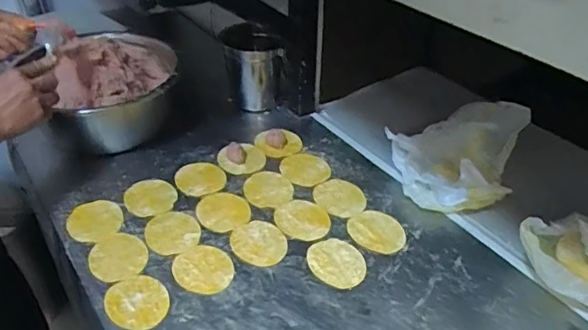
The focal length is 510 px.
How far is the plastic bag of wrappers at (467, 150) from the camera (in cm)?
78.9
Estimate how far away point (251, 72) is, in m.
0.923
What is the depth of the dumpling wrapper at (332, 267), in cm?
69.0
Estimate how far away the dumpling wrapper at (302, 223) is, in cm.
75.5
